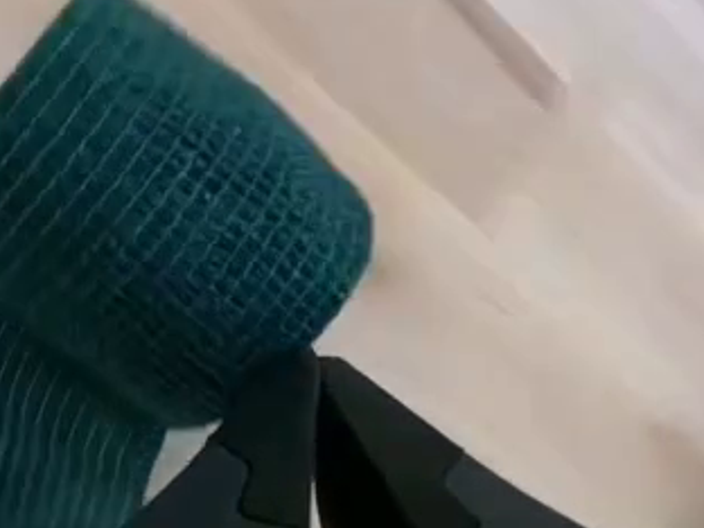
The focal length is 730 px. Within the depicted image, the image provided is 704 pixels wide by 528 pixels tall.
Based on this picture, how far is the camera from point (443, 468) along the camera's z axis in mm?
71

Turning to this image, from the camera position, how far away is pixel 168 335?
101mm

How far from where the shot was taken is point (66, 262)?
0.095m

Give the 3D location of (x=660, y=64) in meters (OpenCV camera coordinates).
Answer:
(0.080, -0.053, 0.204)

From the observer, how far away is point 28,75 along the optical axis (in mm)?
92

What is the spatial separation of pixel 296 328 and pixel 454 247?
0.240 ft

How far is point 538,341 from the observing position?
18.3 cm

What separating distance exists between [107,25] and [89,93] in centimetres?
1.1

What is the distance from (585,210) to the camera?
0.190 metres

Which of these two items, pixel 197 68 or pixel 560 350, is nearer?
pixel 197 68

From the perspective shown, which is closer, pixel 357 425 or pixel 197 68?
pixel 357 425

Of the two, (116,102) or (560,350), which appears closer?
(116,102)

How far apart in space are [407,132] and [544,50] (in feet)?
0.150

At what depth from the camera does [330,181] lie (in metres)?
0.113

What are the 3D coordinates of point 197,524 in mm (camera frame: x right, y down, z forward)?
(-13, 21, 58)

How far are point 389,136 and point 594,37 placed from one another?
6.7 cm

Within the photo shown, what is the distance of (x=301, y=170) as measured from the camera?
108 millimetres

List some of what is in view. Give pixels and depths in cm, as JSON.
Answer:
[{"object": "green bandage", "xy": [129, 276], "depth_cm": 9.7}]
